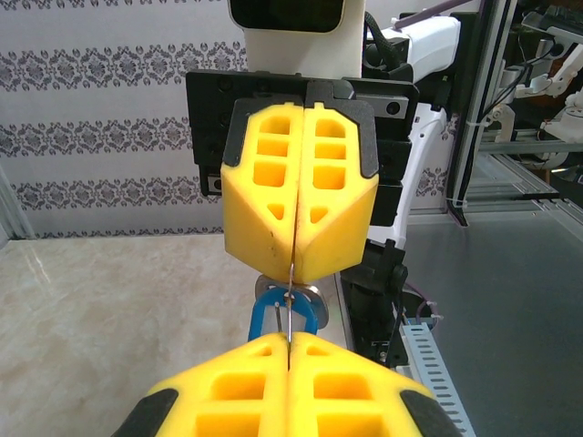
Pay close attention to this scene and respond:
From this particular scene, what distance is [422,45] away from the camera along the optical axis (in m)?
0.355

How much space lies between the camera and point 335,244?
0.108 metres

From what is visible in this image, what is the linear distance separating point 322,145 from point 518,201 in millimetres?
910

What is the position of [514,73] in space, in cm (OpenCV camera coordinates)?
(42.5, -27.5, 65.8)

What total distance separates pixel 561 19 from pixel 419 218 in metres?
0.430

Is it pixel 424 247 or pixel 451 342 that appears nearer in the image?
pixel 451 342

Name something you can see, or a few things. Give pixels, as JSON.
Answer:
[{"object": "silver disc", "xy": [311, 292]}, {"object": "thin strip", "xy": [289, 296]}]

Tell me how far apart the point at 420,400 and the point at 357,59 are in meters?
0.134

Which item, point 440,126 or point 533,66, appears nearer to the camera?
point 440,126

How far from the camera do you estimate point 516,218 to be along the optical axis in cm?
78.8

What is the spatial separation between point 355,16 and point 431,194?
735 mm

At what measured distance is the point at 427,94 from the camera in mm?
455

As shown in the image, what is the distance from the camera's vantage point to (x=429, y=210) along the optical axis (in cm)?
81.6

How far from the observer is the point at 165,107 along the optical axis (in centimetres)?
71.3

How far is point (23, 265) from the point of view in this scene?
2.359 feet

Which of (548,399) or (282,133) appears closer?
(282,133)

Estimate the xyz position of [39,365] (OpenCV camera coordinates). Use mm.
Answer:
(-358, 210, 516)

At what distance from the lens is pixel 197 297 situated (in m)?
0.624
